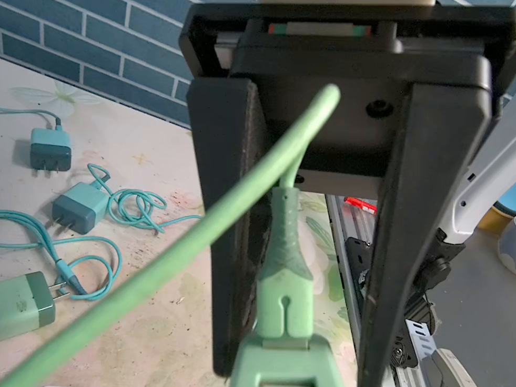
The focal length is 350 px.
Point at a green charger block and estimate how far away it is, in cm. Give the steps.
Pixel: (18, 305)
Endpoints: (10, 279), (26, 332)
Size in pixels = √((26 − 10)² + (332 − 279)²) = 55 px
True size ≈ 4.4 cm
Depth = focal length × true size / size in pixels = 350 × 4.4 / 55 = 28.0 cm
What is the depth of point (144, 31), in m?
0.58
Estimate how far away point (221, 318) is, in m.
0.10
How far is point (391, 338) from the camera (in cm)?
9.1
